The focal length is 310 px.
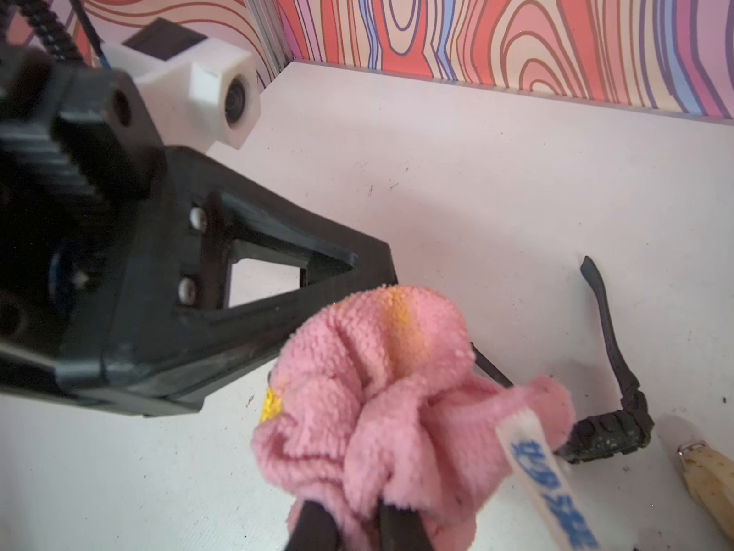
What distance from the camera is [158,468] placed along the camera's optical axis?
0.904 feet

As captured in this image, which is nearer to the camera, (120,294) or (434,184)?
(120,294)

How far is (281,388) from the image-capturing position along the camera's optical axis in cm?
8.2

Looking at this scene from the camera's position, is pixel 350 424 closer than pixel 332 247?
Yes

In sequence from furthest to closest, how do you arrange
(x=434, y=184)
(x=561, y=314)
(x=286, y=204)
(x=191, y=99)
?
(x=434, y=184) > (x=561, y=314) > (x=191, y=99) > (x=286, y=204)

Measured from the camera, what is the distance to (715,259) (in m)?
0.266

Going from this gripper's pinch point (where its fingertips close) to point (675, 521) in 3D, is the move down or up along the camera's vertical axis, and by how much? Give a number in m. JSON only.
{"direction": "down", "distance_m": 0.093}

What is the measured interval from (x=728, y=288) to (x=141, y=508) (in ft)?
1.702

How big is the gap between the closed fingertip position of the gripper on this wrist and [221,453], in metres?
0.238

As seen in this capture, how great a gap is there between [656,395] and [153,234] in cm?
32.1

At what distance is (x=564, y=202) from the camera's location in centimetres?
32.1

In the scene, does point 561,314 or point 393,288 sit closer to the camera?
point 393,288

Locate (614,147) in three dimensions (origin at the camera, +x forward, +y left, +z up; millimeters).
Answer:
(341, -270, 130)

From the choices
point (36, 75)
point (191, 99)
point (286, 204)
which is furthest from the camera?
point (191, 99)

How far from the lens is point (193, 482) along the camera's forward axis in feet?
0.867

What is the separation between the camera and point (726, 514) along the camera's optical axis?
18.2 cm

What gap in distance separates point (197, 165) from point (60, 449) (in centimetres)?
38.2

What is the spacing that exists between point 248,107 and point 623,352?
1.014 ft

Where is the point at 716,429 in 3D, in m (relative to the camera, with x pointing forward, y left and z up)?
(0.214, -0.239, -0.098)

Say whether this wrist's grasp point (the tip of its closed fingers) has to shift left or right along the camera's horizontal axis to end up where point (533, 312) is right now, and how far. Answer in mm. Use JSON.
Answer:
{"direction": "right", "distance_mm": 148}

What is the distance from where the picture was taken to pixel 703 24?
31.3cm

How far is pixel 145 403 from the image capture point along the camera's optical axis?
8.8 cm

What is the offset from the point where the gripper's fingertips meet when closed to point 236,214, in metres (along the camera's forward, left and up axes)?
(0.009, 0.044, 0.070)

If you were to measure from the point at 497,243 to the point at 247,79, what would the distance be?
260mm

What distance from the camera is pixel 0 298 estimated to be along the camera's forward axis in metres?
0.062

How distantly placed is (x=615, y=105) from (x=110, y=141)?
0.500 m

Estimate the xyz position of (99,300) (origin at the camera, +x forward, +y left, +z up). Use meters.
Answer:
(0.070, 0.062, -0.005)
